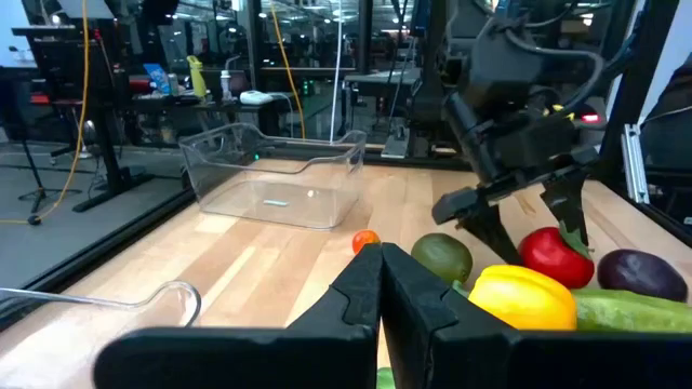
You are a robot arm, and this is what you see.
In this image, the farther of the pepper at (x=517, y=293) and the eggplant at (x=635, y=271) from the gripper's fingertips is the eggplant.
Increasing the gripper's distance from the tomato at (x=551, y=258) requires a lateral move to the left.
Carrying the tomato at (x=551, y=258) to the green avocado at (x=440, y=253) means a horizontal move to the left in the frame.
